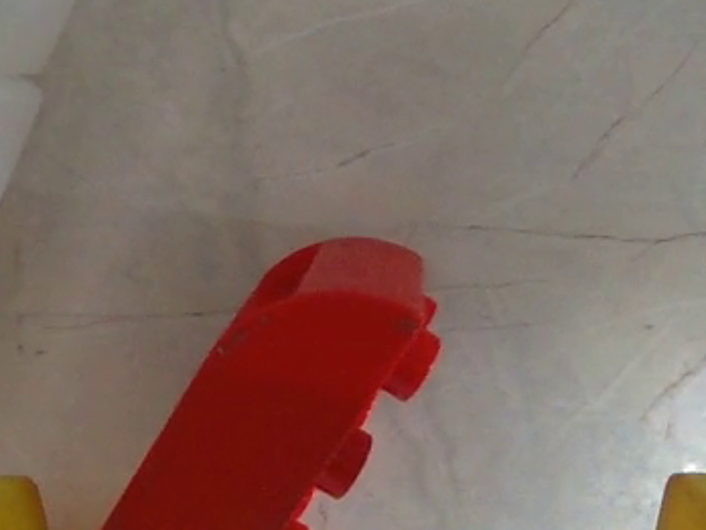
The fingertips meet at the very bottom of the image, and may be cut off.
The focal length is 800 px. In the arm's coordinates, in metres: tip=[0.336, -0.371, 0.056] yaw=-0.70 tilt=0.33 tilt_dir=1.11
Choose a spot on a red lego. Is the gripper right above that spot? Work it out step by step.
Red lego: at (262, 433)
Spot straight below the gripper: (355, 482)
Gap right in the picture ≈ -0.011 m
Gap up in the picture ≈ 0.008 m
Picture right, in the arm's axes = (cos(yaw), sin(yaw)) = (cos(-0.70), sin(-0.70)) = (0.765, -0.644)
Picture up, in the arm's axes = (-sin(yaw), cos(yaw)) = (0.644, 0.765)
Move = gap right * picture right + gap up * picture up = -0.011 * (0.765, -0.644) + 0.008 * (0.644, 0.765) = (-0.003, 0.013) m
New position = tip + move = (0.336, -0.371) + (-0.003, 0.013) = (0.333, -0.358) m
Distance to move = sqrt((-0.003)^2 + 0.013^2) = 0.013 m
Lined up (within 0.02 m)? 0.013 < 0.02, so yes
